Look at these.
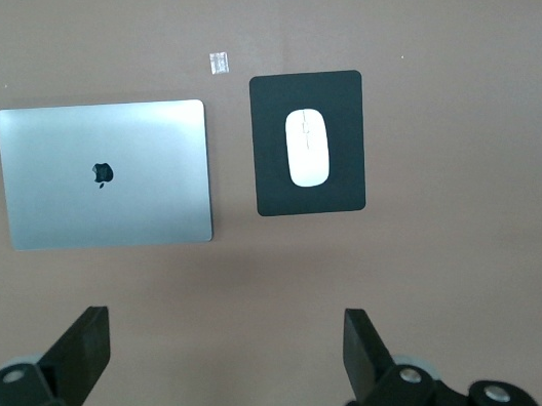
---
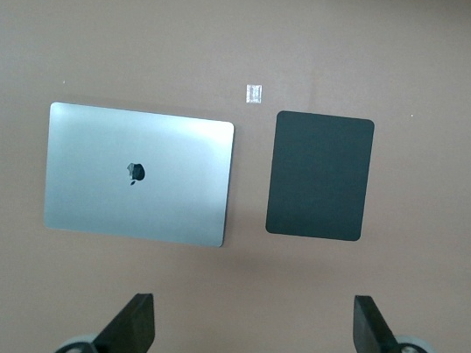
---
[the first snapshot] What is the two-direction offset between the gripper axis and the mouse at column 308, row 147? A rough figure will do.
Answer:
right: 90 mm / up: 55 mm
